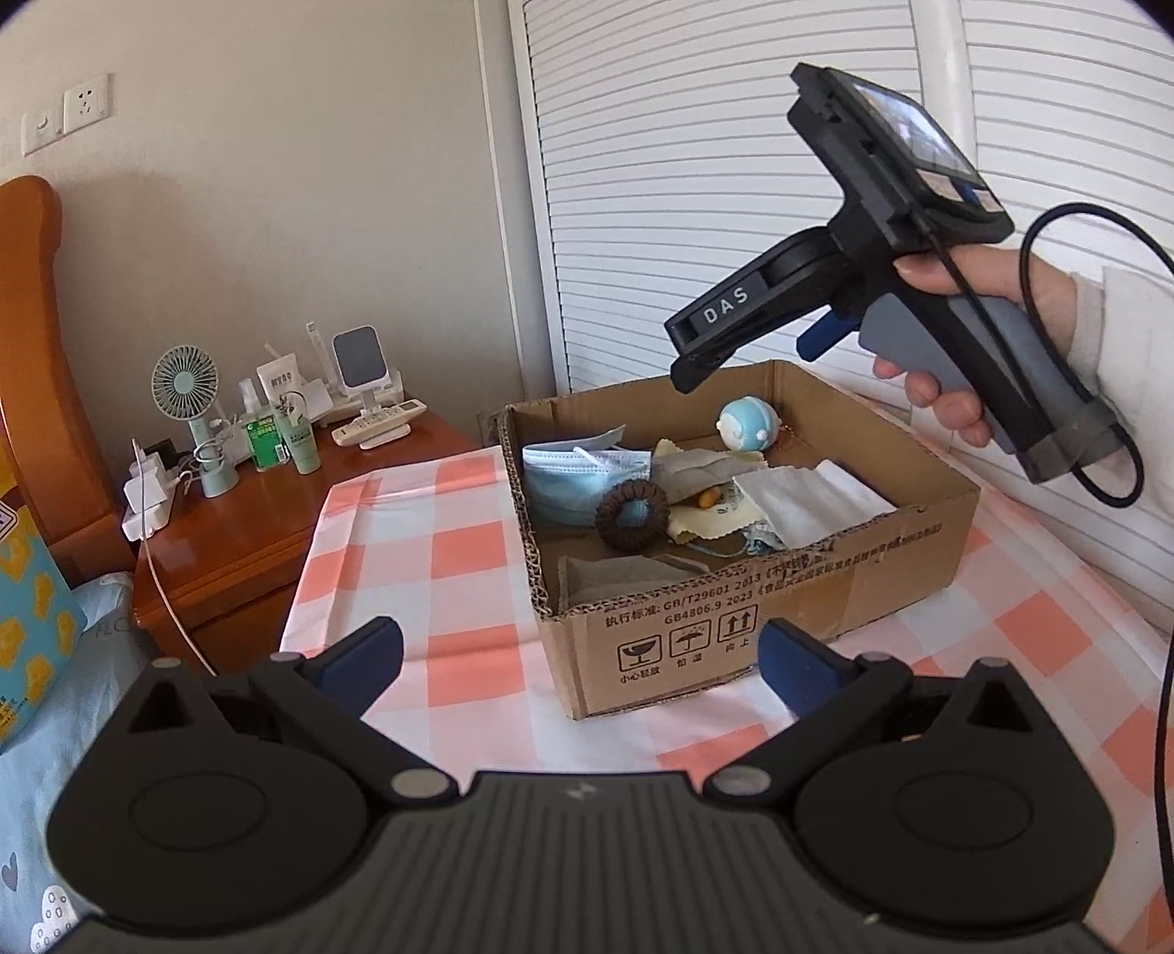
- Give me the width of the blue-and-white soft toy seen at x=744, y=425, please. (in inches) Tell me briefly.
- Probably around 2.0 inches.
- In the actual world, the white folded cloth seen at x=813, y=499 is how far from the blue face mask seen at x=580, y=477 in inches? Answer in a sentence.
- That's roughly 6.1 inches.
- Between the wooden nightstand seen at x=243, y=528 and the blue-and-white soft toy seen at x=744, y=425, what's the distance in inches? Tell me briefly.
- Estimated: 22.0 inches.
